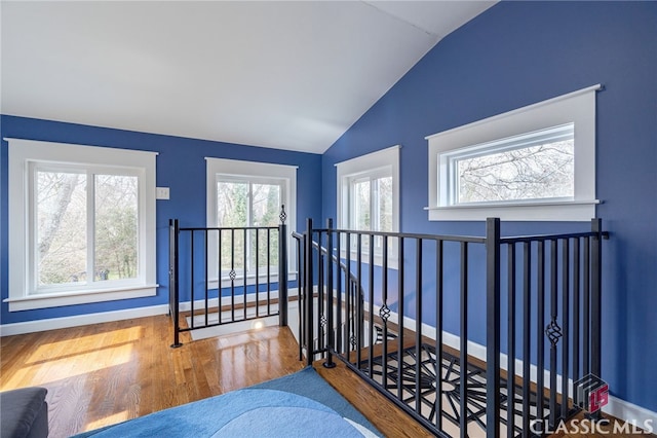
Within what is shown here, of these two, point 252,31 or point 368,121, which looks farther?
point 368,121

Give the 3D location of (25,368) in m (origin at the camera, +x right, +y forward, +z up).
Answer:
(-2.13, 2.07, -1.05)

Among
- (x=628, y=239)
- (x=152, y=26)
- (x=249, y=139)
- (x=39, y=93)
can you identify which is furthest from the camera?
(x=249, y=139)

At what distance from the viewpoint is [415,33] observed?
241cm

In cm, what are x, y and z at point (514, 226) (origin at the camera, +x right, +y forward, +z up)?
(128, 202, -5)

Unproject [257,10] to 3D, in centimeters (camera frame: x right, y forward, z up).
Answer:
(-48, 200, 141)

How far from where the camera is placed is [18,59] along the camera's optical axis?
2104 mm

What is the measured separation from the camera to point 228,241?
142 inches

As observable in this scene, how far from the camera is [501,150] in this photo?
220 centimetres

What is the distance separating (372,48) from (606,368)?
2.65 m

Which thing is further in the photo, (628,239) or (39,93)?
(39,93)

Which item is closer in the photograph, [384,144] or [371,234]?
[371,234]

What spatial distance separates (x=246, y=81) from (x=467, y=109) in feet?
6.18

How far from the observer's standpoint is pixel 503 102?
208 centimetres

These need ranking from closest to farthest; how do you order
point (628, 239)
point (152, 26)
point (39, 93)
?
point (628, 239)
point (152, 26)
point (39, 93)

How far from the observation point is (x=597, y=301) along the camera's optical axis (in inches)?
60.1

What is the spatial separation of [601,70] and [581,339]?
153 cm

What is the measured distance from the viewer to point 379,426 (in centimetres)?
134

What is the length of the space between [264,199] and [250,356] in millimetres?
2114

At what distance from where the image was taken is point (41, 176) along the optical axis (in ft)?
9.27

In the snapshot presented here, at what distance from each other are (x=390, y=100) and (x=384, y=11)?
94 cm

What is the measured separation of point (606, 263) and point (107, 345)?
139 inches

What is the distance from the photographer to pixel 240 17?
2029mm
